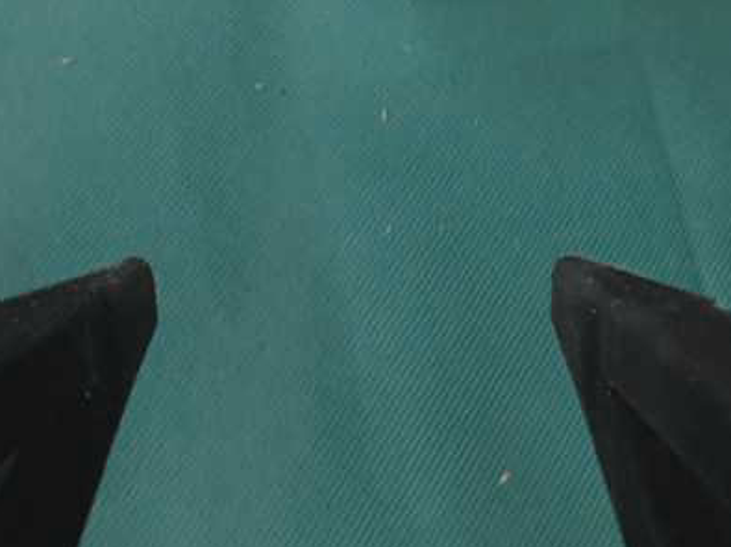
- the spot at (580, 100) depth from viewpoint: 27.7 cm
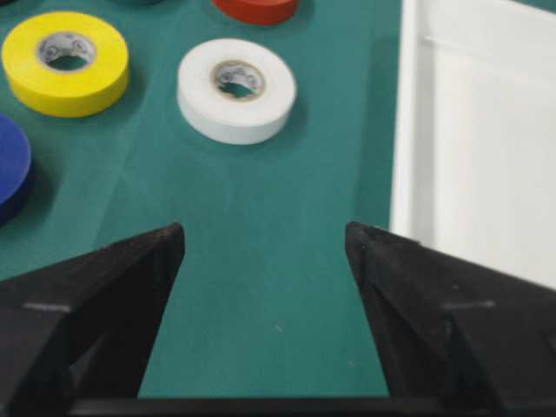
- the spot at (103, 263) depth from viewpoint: 11.2 cm
